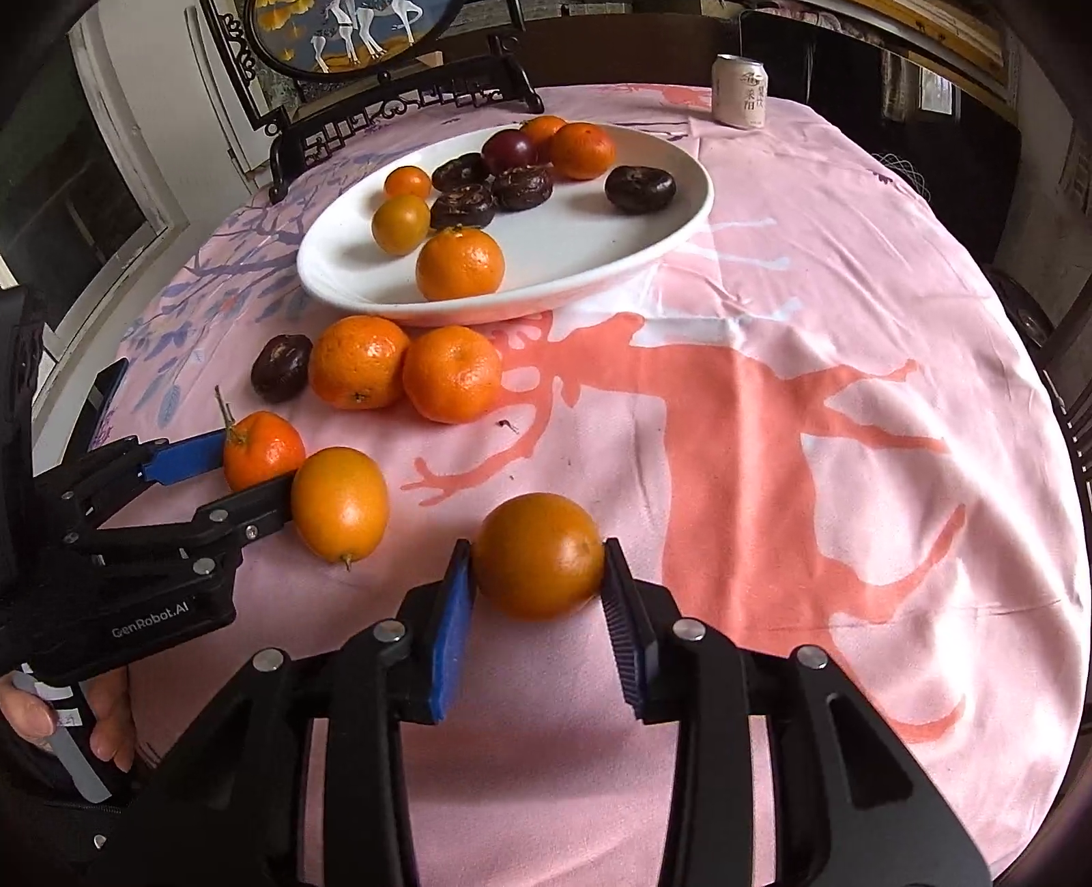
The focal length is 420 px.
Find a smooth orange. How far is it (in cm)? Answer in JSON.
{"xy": [354, 370], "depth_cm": 14.6}
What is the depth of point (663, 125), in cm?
32.8
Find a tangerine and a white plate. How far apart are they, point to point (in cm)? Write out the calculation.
Tangerine: at (452, 368), depth ≈ 14.5 cm
White plate: at (566, 248), depth ≈ 20.8 cm
Gap in the image plane ≈ 9.1 cm
Depth gap = 20.8 - 14.5 = 6.3 cm
Distance = √(gap in the image plane² + depth gap²) = √(9.1² + 6.3²) = 11.1 cm
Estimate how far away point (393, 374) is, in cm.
15.4
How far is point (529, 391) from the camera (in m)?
0.167
